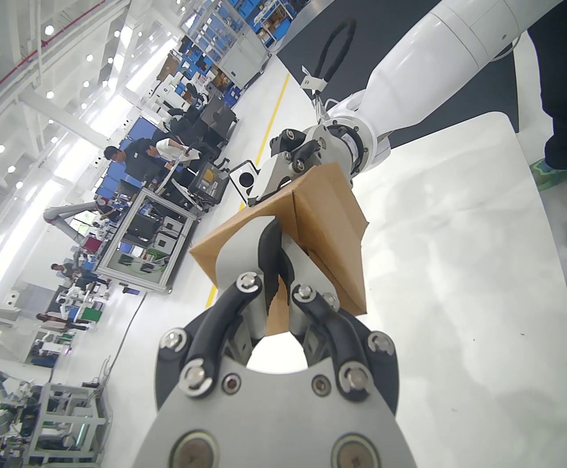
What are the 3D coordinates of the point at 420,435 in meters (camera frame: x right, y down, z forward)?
(0.196, 0.272, 0.261)

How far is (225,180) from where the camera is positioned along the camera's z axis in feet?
10.456

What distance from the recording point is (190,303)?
230.7 centimetres

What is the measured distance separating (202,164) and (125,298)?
3.547 meters

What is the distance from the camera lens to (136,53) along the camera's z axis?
601.7cm

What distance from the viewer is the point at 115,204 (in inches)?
114.43

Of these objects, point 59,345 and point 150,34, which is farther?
point 59,345

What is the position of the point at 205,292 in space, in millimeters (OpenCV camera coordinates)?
(-737, 585, 2182)

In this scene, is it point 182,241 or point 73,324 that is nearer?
point 182,241

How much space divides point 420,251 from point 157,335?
3019 millimetres

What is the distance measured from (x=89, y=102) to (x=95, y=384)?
7440mm

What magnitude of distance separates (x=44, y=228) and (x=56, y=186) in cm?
130.2

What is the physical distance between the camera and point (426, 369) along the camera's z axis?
11.50 inches

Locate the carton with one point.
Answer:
[319, 222]

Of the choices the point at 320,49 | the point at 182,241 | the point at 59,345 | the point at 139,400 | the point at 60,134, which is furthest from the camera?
the point at 59,345

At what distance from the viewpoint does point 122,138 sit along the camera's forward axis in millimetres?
6038

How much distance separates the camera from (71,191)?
588.0cm

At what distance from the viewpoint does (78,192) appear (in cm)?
595.4
